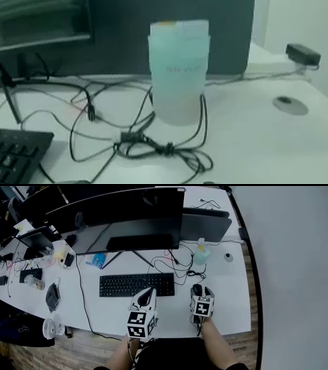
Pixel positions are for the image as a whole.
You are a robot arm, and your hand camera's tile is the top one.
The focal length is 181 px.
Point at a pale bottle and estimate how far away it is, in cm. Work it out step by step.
Position in the image: (177, 72)
Endpoints: (152, 74), (207, 71)
Apparent size = √((207 − 152)² + (74 − 71)²) = 55 px
True size ≈ 7.1 cm
Depth = focal length × true size ÷ apparent size = 181 × 7.1 ÷ 55 = 23.4 cm
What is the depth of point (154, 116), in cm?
29.4
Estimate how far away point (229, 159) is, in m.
0.202
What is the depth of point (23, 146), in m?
0.196
